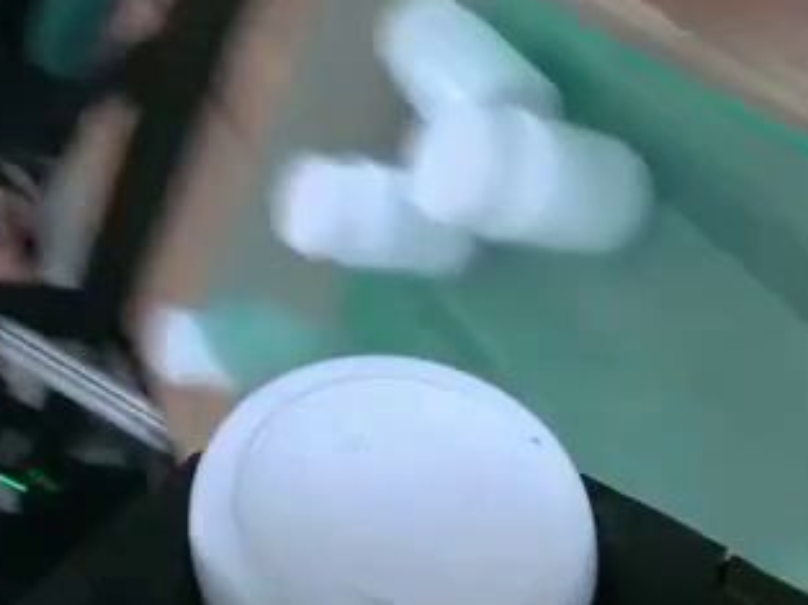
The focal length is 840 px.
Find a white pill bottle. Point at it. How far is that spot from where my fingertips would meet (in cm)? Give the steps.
Where the fingertips would meet: at (388, 483), depth: about 10.9 cm
White pill bottle: at (387, 552), depth: about 7.7 cm
Forward = object depth - fingertip depth = 7.7 - 10.9 = -3.2 cm
Right of the fingertips: about -0.3 cm
Down from the fingertips: about 0.1 cm
Straight-line distance = sqrt(forward^2 + right^2 + down^2) = sqrt((-3.2)^2 + (-0.3)^2 + 0.1^2) = 3.2 cm
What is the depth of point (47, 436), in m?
0.730
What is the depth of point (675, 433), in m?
0.260
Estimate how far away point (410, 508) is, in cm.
8.0
